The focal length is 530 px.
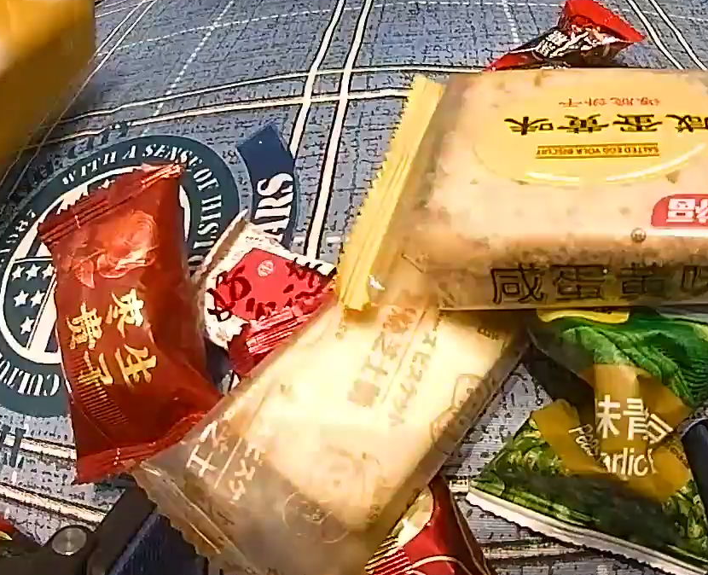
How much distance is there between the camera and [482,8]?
22.5 centimetres

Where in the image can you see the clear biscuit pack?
(331, 449)

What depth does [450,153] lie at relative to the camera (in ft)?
0.36

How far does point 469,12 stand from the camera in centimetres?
22.4

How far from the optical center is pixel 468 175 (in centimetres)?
10.4

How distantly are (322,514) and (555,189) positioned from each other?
0.07 metres

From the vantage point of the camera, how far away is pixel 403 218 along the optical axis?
106 mm

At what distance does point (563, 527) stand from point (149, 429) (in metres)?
0.09

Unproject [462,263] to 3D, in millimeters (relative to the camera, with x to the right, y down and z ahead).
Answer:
(20, -4, 94)

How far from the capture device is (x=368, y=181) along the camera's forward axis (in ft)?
0.54

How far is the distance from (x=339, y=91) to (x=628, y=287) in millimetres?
147

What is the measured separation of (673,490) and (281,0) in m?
0.29

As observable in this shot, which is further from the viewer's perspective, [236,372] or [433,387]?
[236,372]

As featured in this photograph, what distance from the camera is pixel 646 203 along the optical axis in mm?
83

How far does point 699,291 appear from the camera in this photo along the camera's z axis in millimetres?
79

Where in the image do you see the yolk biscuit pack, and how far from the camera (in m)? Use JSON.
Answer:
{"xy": [595, 193], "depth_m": 0.089}

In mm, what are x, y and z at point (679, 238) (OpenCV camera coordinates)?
(54, -8, 76)

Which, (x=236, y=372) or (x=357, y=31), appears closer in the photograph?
(x=236, y=372)

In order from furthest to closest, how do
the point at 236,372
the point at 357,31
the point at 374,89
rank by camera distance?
the point at 357,31 > the point at 374,89 > the point at 236,372
